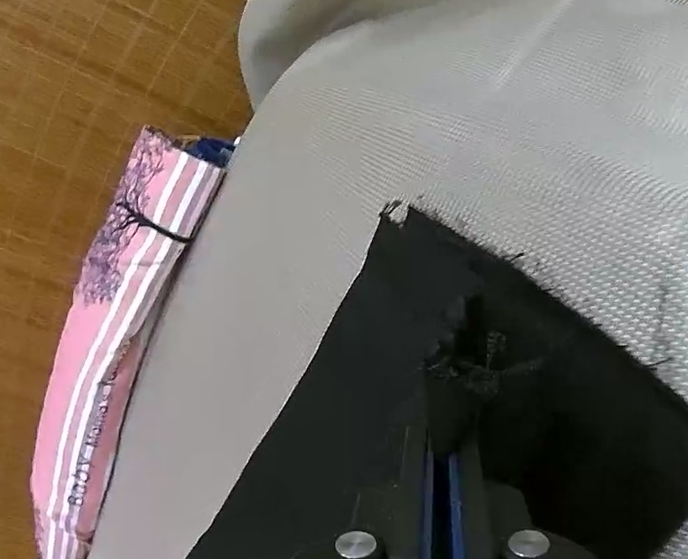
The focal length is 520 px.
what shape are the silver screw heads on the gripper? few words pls round
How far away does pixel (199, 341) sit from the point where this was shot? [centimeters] roughly 45.1 centimeters
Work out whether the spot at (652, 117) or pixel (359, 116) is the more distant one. pixel (359, 116)
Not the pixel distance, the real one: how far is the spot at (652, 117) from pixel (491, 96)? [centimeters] roughly 11.2 centimeters
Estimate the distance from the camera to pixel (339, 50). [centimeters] roughly 47.1 centimeters
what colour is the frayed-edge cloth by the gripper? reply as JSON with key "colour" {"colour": "black"}
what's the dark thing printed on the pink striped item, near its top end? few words a bare tree with branches
